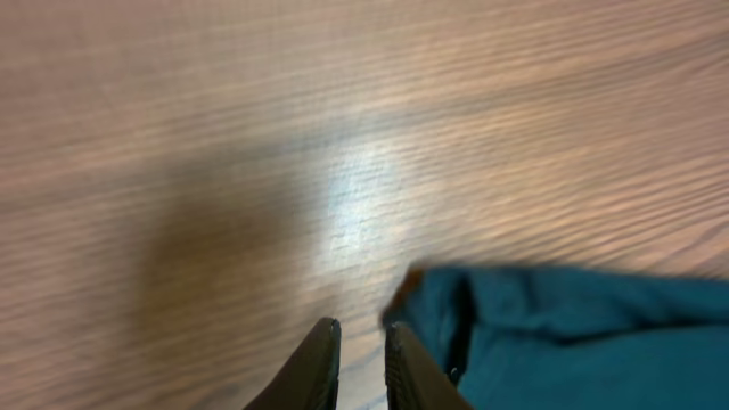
Does the garment seen at (550,337) appear on the left or right relative to the tool tip? Answer: Right
Determine the axial distance between the fingertips and the garment seen at (550,337). I need it in cm. A rough figure will do. Answer: 5 cm
